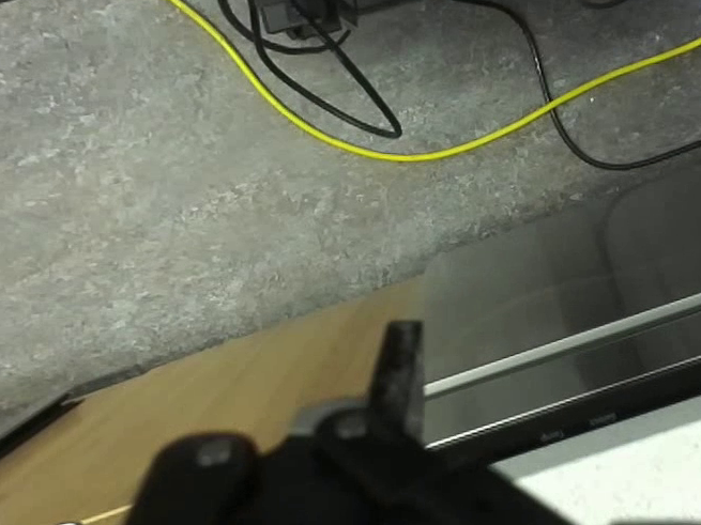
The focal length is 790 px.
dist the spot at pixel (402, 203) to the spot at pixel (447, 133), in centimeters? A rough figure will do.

Best guess: 13 centimeters.

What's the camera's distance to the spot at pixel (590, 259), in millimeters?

About 764 millimeters.

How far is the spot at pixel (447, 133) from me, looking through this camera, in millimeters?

I'd say 1222 millimeters.

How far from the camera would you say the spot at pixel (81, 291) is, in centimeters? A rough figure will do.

140 centimeters from the camera.

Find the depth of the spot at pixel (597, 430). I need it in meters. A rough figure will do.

It's 0.39 meters away.

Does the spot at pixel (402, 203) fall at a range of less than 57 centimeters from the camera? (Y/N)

N

